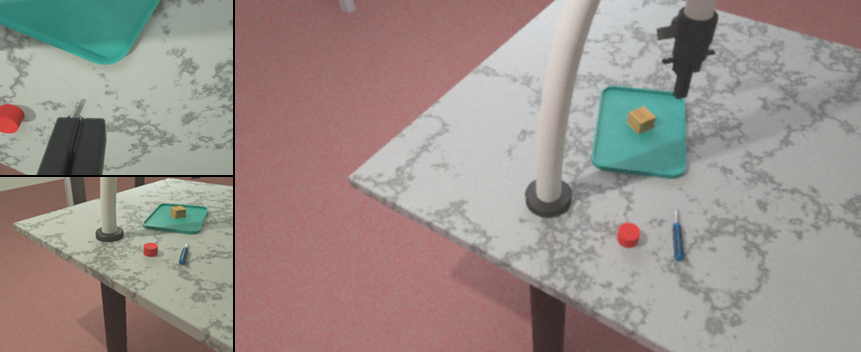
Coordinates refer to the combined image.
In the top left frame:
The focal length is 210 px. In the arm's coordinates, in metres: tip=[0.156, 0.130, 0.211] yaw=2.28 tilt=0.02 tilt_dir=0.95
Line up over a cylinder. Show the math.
Cylinder: pixel (7, 118)
Spot straight below the gripper: (109, 8)
Offset right in the picture ≈ -0.151 m
Offset up in the picture ≈ -0.159 m
Picture right, in the arm's axes = (cos(yaw), sin(yaw)) = (cos(2.28), sin(2.28)) = (-0.651, 0.759)
Picture up, in the arm's axes = (-sin(yaw), cos(yaw)) = (-0.759, -0.651)
Move = offset right · picture right + offset up · picture up = -0.151 · (-0.651, 0.759) + (-0.159) · (-0.759, -0.651) = (0.219, -0.011) m
New position = tip + move = (0.156, 0.130) + (0.219, -0.011) = (0.375, 0.119) m
Length of the move = √(0.219² + (-0.011)²) = 0.219 m
Already lined up (within 0.02 m)? 0.219 ≥ 0.02, so no
